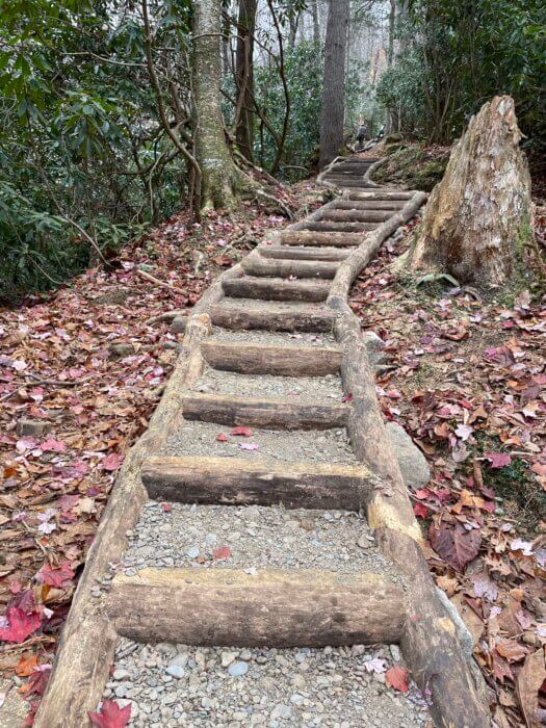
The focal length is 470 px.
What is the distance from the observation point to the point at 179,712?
152cm

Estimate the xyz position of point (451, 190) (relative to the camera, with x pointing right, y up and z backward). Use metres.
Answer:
(1.58, 1.53, -4.18)

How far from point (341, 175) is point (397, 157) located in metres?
1.37

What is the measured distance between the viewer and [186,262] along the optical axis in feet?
18.7

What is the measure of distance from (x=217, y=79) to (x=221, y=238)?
98.4 inches

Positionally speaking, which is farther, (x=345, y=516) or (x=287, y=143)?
(x=287, y=143)

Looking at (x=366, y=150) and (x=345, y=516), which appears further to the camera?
(x=366, y=150)

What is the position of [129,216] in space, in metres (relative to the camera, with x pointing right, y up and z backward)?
(-2.55, 2.61, -8.42)

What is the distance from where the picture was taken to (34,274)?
22.5ft

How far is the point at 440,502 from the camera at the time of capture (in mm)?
2512

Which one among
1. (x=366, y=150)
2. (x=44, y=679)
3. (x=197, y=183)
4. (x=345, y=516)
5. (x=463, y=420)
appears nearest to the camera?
(x=44, y=679)

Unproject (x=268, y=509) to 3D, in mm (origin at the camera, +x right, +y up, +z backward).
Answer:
(-20, -697, -2279)

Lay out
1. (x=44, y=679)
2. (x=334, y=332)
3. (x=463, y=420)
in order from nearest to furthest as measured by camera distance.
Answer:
(x=44, y=679) → (x=463, y=420) → (x=334, y=332)

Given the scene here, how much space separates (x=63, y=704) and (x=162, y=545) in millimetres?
649

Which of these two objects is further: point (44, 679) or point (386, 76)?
point (386, 76)

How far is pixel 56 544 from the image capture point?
2256 millimetres

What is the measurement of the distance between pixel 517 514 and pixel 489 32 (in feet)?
24.3

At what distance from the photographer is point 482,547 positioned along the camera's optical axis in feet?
7.50

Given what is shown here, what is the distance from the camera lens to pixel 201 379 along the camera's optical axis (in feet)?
10.5

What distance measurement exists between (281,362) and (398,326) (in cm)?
120

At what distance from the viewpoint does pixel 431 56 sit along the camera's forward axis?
10.6 metres

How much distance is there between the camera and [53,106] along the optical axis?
6.03 meters

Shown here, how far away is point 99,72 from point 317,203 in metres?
3.73
